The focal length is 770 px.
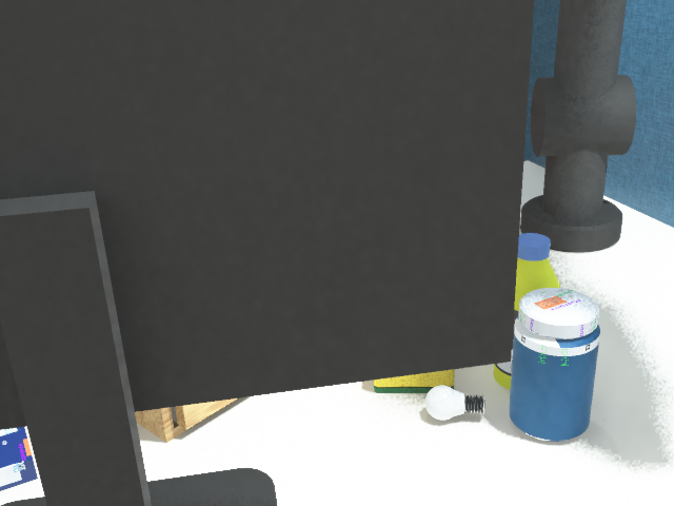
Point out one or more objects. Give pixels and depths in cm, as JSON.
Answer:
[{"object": "jar", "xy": [554, 364], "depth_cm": 60.3}, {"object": "bulb", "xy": [452, 403], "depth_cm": 65.7}]

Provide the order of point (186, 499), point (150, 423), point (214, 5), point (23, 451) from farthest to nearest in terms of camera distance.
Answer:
1. point (150, 423)
2. point (23, 451)
3. point (186, 499)
4. point (214, 5)

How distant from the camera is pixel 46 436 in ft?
1.436

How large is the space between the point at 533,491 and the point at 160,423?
30.7 centimetres

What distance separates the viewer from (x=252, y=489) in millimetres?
588

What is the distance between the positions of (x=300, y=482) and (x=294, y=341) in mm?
186

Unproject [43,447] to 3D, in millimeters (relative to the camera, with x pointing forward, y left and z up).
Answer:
(440, 167, -111)

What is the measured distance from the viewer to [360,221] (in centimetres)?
44.6

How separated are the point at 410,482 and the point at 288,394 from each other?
15.9 cm

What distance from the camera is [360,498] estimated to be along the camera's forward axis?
58.9 cm

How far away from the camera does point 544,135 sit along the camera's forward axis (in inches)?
36.16

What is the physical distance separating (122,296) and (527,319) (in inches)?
12.62

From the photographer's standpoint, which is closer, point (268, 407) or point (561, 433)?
point (561, 433)

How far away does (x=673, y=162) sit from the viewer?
100.1 centimetres

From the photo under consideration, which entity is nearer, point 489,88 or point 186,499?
point 489,88

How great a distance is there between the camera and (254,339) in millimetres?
466

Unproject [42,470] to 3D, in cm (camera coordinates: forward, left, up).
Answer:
(44.6, 17.0, -12.5)

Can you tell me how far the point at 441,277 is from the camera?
47.0cm
